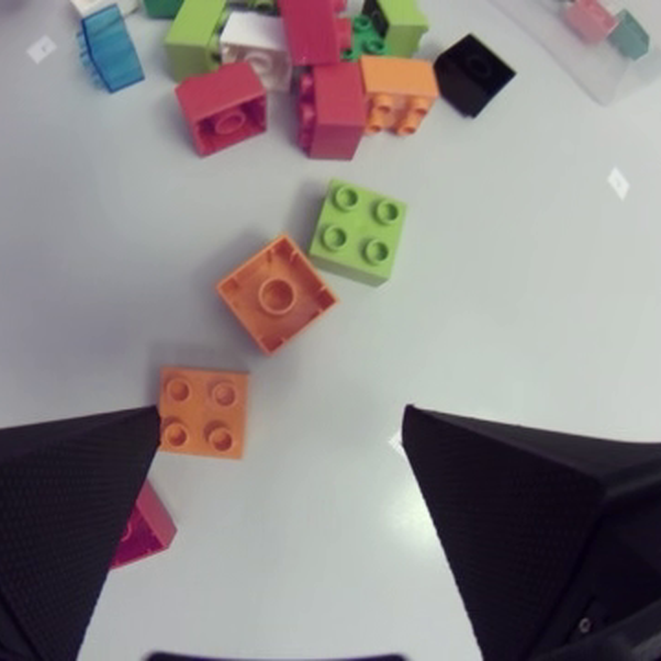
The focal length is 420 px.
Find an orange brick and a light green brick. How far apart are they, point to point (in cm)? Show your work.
Orange brick: at (204, 412), depth: about 14.2 cm
Light green brick: at (357, 232), depth: about 15.0 cm
Offset across the image: about 8.4 cm
Depth offset = 15.0 - 14.2 = 0.8 cm
Distance = sqrt(offset across the image^2 + depth offset^2) = sqrt(8.4^2 + 0.8^2) = 8.4 cm
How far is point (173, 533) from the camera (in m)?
0.146
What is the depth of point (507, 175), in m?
0.177
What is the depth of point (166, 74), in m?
0.175
